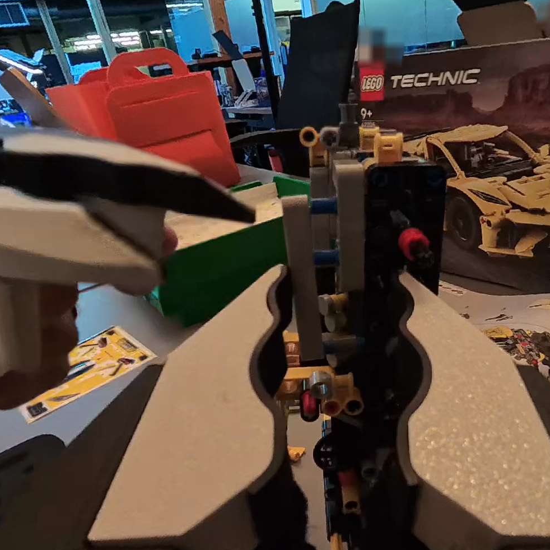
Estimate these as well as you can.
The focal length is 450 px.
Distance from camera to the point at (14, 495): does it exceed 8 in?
Yes
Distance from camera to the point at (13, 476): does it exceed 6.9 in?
Yes
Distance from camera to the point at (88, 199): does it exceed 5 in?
Yes
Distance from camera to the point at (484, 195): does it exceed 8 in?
Yes
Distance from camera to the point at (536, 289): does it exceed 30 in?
No
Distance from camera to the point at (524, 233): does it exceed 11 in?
Yes
